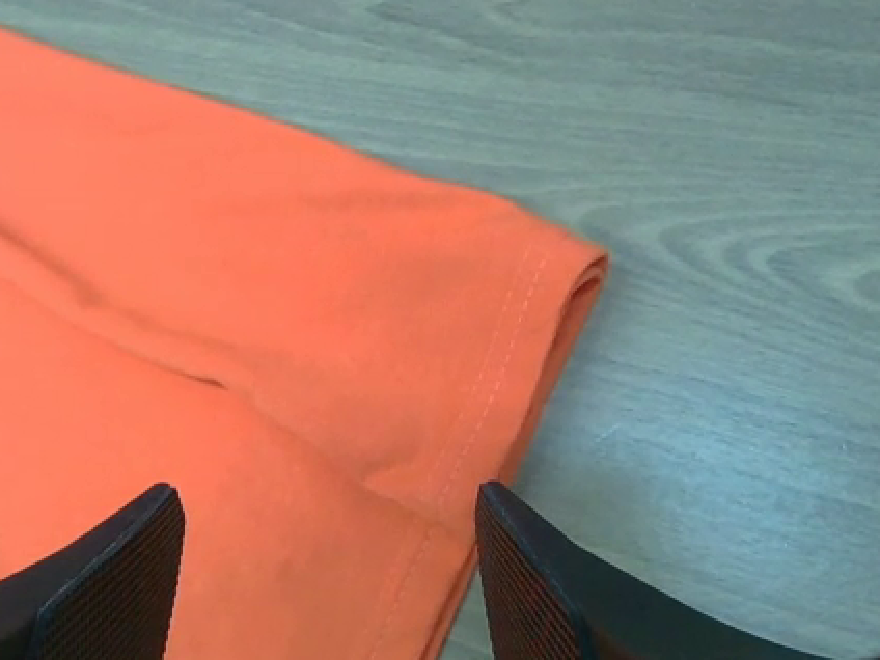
State the distance between the gripper fingertips and the orange fabric at pixel [11, 281]. Answer in a sentence. Answer: It's 18.5 centimetres.
